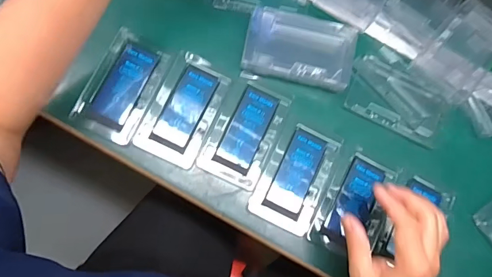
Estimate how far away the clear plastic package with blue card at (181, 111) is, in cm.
45.6
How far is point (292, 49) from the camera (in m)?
0.463
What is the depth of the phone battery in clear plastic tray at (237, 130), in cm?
46.2
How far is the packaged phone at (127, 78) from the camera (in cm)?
45.9
